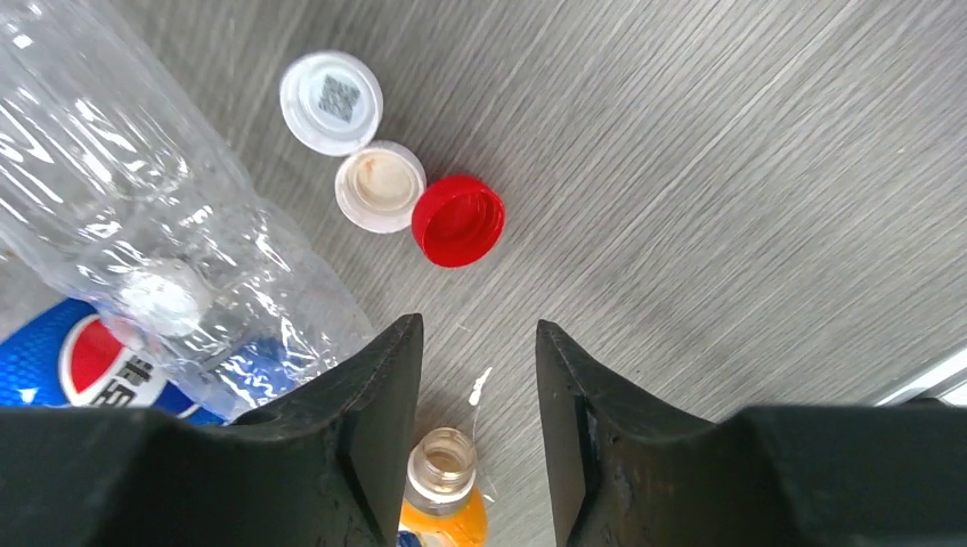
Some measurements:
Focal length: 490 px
(1) I'm trying to figure out which is farther from the gripper's fingertips, the orange-filled bottle at (445, 512) or the white cap at (331, 94). Which is it?
Solution: the orange-filled bottle
(2) With the red cap at (457, 211) as the reference, is the white cap at (331, 94) down or up on screen?
Solution: up
